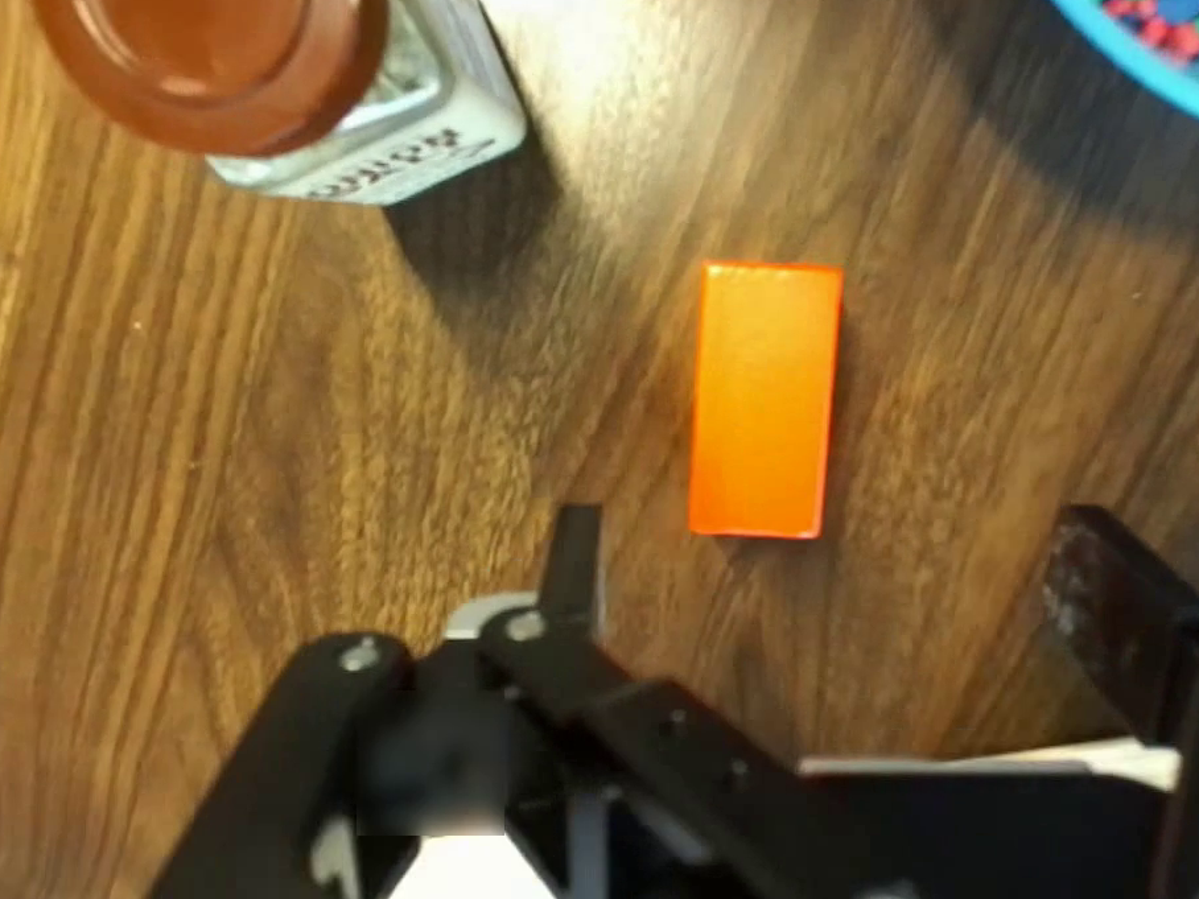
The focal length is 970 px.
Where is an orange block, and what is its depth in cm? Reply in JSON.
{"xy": [770, 304], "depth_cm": 20.9}
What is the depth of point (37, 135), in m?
0.233
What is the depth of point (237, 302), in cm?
24.0
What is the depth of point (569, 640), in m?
0.117
